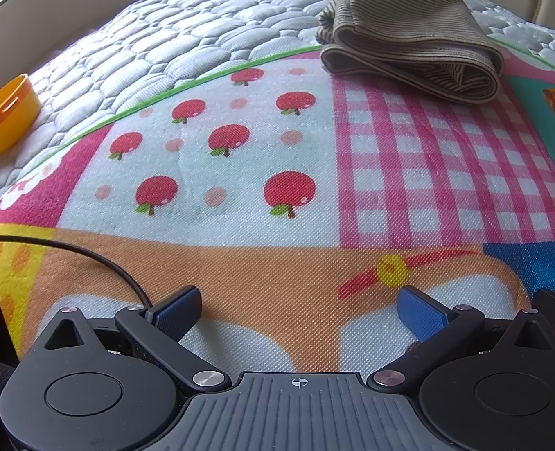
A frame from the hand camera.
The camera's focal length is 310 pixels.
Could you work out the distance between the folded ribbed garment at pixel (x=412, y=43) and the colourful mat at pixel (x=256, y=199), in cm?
The distance is about 17.4 cm.
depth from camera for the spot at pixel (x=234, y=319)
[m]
Maybe 0.146 m.
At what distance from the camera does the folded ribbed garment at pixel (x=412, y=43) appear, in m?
It's roughly 0.193 m from the lens.
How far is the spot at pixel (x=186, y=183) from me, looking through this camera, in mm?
About 193 mm from the camera.
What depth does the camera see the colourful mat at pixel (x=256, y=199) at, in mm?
Roughly 181 mm.
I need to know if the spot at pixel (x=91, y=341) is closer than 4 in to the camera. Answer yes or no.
yes
